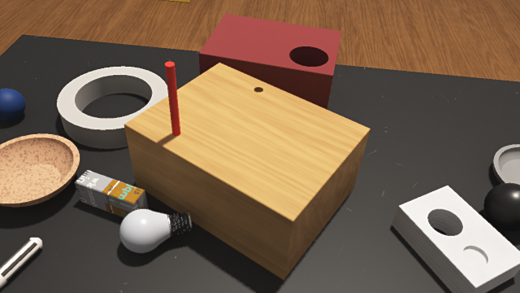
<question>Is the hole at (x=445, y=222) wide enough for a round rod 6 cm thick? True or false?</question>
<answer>false</answer>
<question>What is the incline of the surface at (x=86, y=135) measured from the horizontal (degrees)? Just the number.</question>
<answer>90</answer>
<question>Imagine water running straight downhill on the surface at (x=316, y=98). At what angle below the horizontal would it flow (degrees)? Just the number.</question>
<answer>90</answer>
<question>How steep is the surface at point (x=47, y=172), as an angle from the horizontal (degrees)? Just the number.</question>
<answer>0</answer>
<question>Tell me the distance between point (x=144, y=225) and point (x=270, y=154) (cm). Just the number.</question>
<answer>11</answer>
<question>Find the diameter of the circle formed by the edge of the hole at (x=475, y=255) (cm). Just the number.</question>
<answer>2</answer>
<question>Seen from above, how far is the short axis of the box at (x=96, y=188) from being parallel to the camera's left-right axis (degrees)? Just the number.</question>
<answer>71</answer>
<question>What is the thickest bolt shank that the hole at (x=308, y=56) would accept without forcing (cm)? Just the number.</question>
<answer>4</answer>
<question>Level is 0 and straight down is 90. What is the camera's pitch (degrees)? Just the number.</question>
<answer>42</answer>
